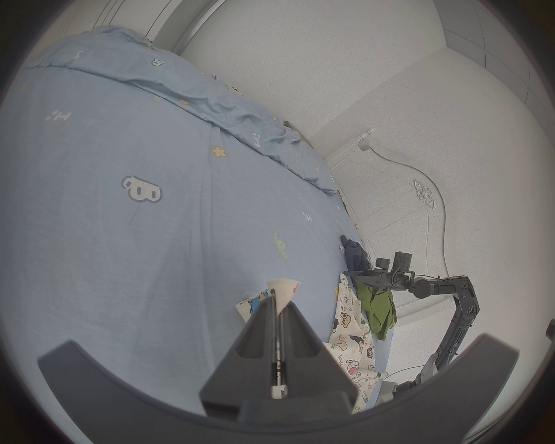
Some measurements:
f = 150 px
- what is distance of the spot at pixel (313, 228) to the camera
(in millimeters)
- 453 millimeters
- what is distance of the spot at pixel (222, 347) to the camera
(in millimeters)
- 127 millimeters
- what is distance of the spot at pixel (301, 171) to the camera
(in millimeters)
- 616 millimeters
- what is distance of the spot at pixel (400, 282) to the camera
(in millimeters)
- 357 millimeters
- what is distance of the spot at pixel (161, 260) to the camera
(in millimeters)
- 132 millimeters
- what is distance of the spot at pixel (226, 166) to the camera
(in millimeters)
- 295 millimeters
